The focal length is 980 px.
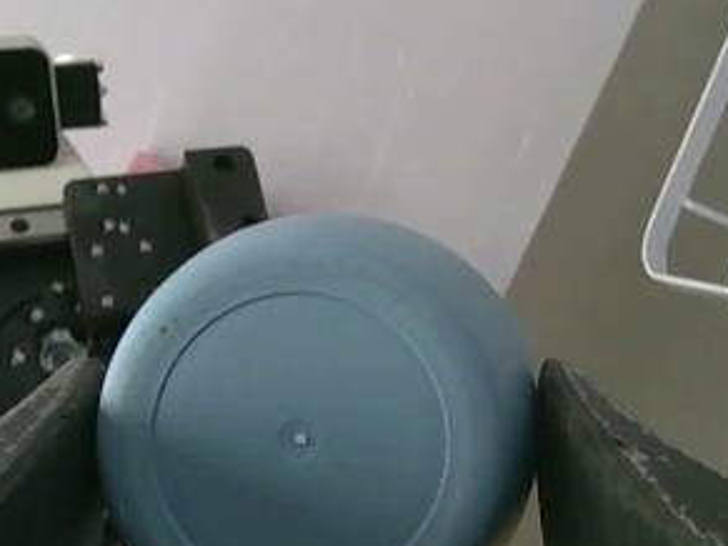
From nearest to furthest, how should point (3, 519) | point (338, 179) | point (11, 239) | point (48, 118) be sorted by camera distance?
point (3, 519) → point (11, 239) → point (48, 118) → point (338, 179)

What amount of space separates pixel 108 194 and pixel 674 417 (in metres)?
0.329

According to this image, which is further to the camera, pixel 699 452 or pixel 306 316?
pixel 699 452

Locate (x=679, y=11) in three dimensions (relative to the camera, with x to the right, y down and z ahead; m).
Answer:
(0.216, -0.179, 0.668)

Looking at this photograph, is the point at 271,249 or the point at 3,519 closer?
the point at 3,519

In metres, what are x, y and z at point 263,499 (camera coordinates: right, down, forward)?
(-0.012, 0.028, 0.121)

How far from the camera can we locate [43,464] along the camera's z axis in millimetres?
105

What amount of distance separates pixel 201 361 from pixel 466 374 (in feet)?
0.108

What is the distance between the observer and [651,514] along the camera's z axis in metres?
0.094

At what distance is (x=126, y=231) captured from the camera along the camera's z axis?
0.968ft

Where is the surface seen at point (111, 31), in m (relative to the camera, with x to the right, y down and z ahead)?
(-0.188, -0.180, 0.724)

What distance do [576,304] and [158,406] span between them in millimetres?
544

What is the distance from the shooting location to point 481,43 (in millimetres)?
787

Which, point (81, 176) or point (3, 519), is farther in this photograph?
point (81, 176)

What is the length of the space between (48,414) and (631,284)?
51.4 centimetres

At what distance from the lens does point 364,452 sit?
12.0cm

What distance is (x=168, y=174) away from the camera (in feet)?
1.008

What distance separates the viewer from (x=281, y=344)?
0.399ft

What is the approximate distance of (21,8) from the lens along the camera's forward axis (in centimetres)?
70.7

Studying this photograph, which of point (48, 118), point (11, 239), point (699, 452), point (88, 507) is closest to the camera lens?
point (88, 507)

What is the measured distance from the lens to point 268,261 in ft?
0.406

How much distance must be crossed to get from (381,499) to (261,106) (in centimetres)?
66.3

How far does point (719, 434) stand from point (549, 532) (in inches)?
14.30
